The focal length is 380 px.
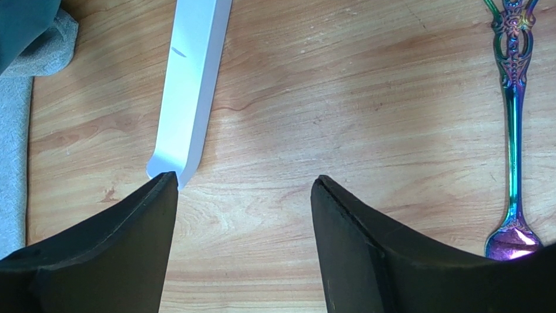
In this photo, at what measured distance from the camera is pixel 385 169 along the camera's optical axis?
0.231 metres

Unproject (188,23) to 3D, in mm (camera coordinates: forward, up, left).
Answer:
(231, 84, 57)

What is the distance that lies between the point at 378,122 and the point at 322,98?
0.036 meters

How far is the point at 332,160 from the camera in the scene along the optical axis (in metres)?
0.242

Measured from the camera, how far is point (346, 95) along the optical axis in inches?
8.94

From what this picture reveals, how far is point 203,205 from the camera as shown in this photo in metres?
0.292

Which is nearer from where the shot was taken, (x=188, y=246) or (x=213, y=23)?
(x=213, y=23)

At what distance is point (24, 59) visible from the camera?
0.922 ft

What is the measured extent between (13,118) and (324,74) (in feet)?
1.050

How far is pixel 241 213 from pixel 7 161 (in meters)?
0.282

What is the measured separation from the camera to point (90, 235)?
0.082m

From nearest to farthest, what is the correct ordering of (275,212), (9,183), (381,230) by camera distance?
(381,230), (275,212), (9,183)

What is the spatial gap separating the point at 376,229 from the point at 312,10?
165 mm

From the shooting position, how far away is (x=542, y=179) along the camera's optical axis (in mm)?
202

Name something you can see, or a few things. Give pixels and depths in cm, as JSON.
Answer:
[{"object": "fork", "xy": [514, 85], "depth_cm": 19.4}]

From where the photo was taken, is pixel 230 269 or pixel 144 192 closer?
pixel 144 192

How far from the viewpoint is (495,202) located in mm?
213

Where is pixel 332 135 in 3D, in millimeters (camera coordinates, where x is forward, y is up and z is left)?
(237, 13, -33)
